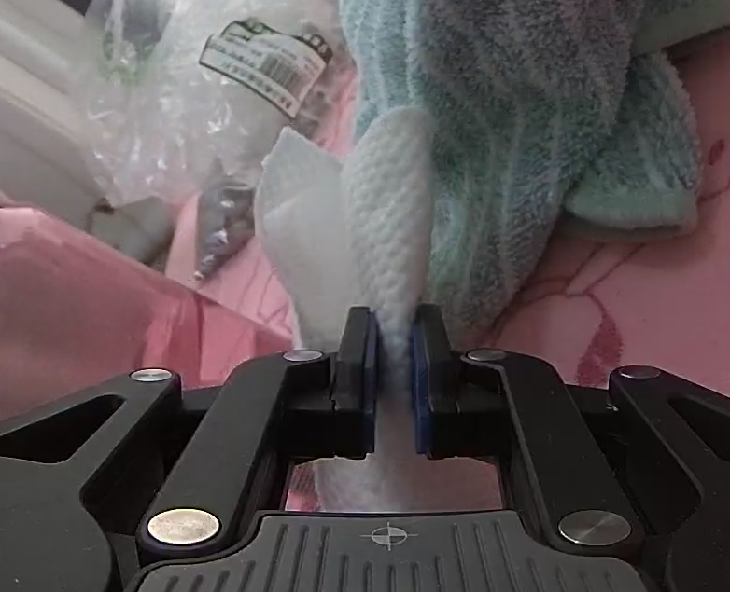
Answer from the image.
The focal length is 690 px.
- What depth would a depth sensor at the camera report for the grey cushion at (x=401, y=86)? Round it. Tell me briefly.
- I'd need a view that shows the grey cushion, and this one doesn't.
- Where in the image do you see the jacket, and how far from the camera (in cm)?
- No jacket in view, so I can't say.
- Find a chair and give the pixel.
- No chair in view, so I can't say.
